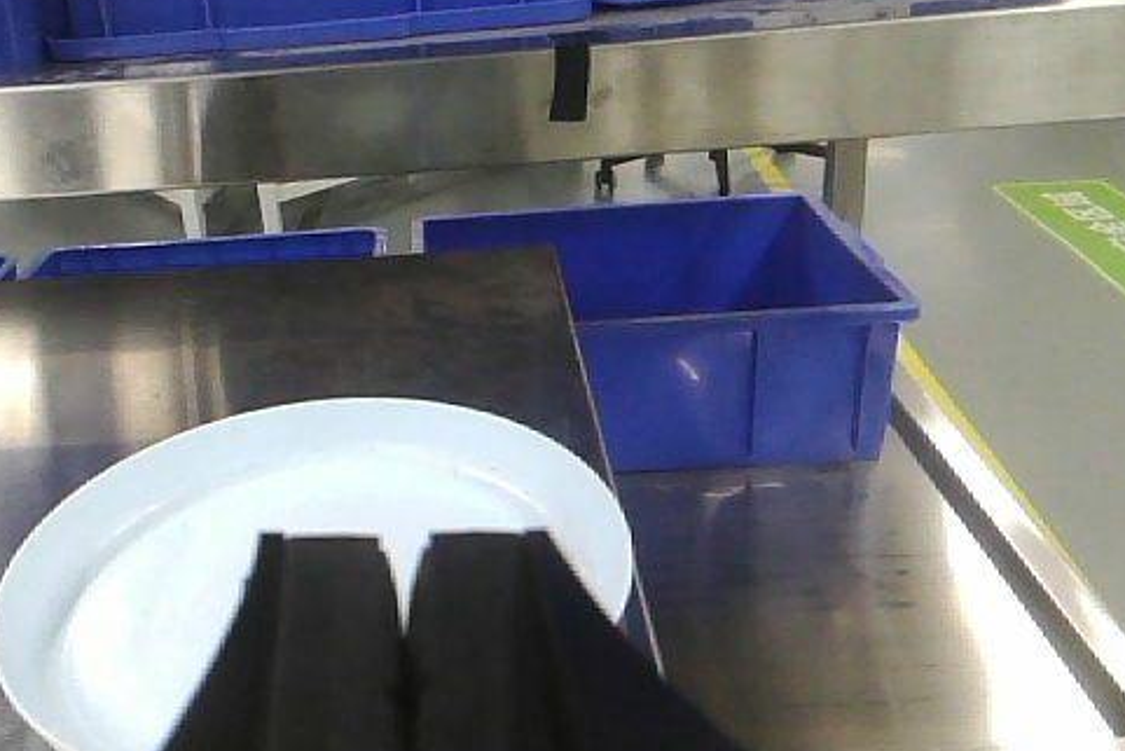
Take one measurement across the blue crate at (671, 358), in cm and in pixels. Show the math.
Actual span ≈ 28.5 cm
Opposite edges: (664, 205), (677, 467)
Span in pixels = √((677 - 664)² + (467 - 205)²) = 262 px
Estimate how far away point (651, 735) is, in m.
0.08
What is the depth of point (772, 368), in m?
1.10
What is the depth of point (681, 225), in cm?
124.8
